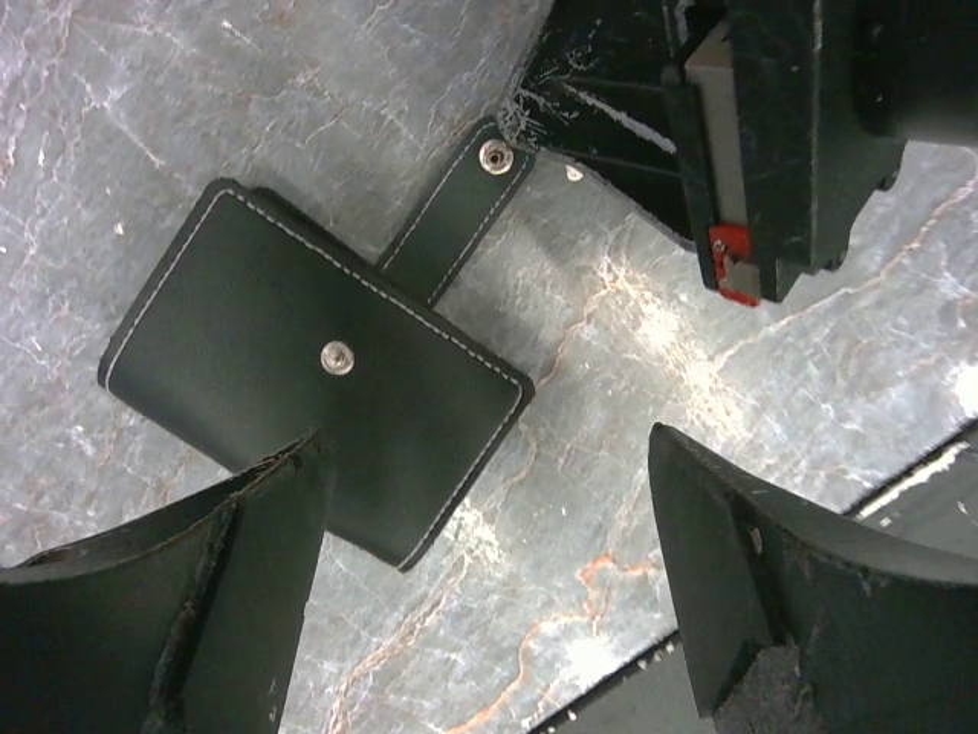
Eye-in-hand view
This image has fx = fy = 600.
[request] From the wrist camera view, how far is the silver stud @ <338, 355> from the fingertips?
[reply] ~0.052 m
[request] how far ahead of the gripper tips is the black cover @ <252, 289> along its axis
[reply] ~0.040 m
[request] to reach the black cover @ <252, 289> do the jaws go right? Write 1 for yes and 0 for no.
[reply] 0
